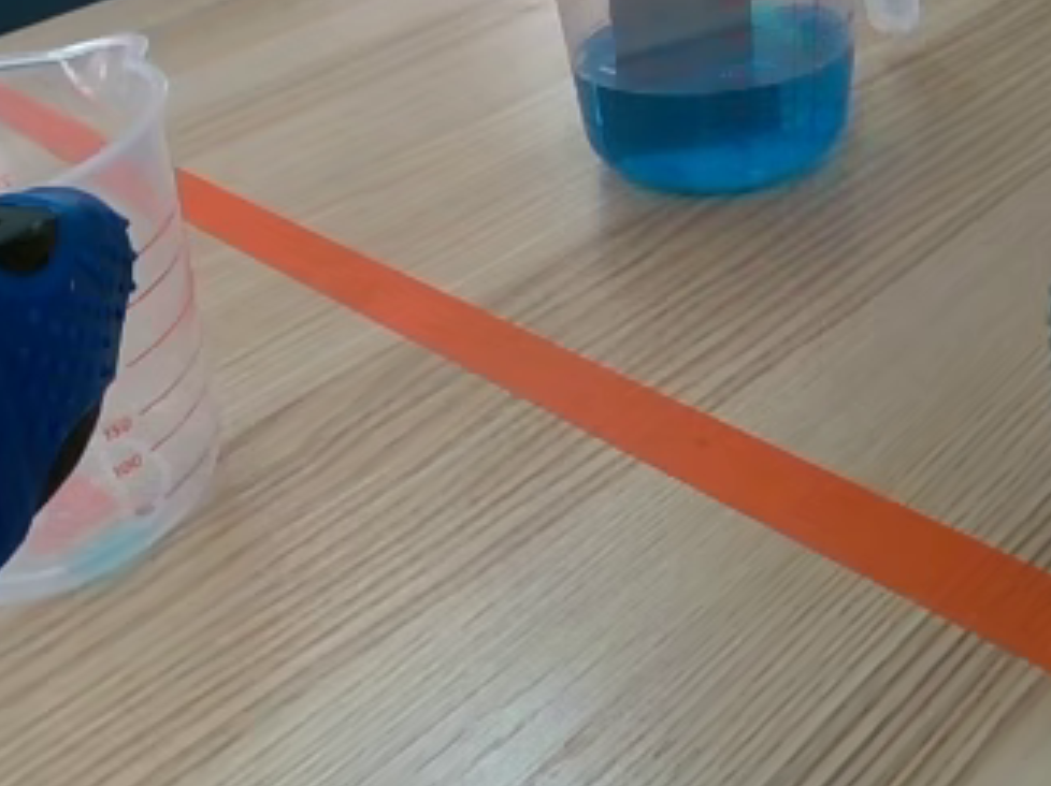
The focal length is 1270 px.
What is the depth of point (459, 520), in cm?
24.9
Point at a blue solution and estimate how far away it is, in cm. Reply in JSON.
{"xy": [707, 117], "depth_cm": 33.3}
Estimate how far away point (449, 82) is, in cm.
46.9
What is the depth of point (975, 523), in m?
0.227
